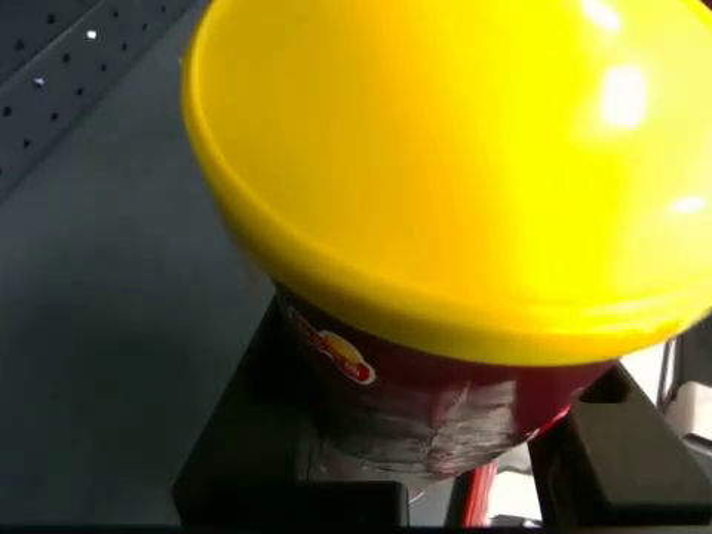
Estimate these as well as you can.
**Question:** How far back from the lens is the point at (196, 282)?
**Answer:** Approx. 27.3 cm.

**Question:** what is distance of the point at (120, 79) to the camera
**Answer:** Approx. 35.1 cm.

**Question:** Is the point at (129, 146) at a shallower depth than the point at (79, 300)?
**Answer:** No.

**Question:** depth from camera for the point at (20, 371)
**Answer:** Approx. 23.9 cm.

**Question:** Which object, the point at (123, 64) or the point at (113, 373), has more distance to the camera?
**Answer:** The point at (123, 64).

**Question:** Quick check: how far is the point at (20, 371) from the point at (123, 64)?
**Answer:** Approx. 22.2 cm.

**Question:** What distance separates the point at (129, 146) from the point at (79, 300)?
**Answer:** Approx. 11.2 cm.

**Question:** I need the actual distance from the point at (120, 79) to the point at (196, 282), not the on-screen one.
**Answer:** Approx. 17.8 cm.

